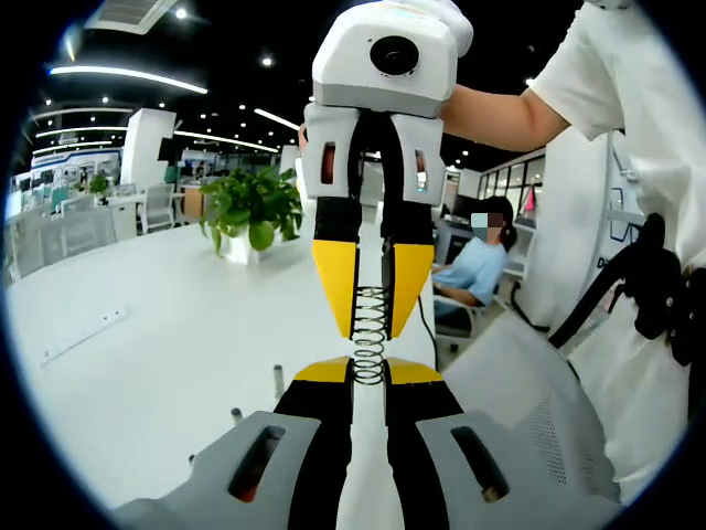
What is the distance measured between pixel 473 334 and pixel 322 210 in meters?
1.343

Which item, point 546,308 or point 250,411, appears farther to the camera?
point 546,308

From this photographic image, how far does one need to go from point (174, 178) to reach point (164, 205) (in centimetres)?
93.5

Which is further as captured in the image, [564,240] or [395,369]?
[564,240]

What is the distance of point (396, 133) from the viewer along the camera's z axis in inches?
4.67

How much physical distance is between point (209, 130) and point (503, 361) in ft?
23.770

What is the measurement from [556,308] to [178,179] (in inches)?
211.78

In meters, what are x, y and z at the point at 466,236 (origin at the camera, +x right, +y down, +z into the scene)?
(1.236, -0.259, 2.617)

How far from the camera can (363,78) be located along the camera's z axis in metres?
0.090

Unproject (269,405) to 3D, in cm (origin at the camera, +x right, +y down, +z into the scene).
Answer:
(-11.9, 18.8, 23.7)

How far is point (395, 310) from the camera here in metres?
0.110

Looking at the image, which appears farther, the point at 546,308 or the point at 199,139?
the point at 199,139

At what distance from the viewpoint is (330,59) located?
0.080 m

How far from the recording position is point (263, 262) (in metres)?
0.690

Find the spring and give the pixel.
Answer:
[368,332]

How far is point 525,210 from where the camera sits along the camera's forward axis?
7.256 ft

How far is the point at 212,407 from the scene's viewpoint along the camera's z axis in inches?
7.91

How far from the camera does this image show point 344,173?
0.111 meters
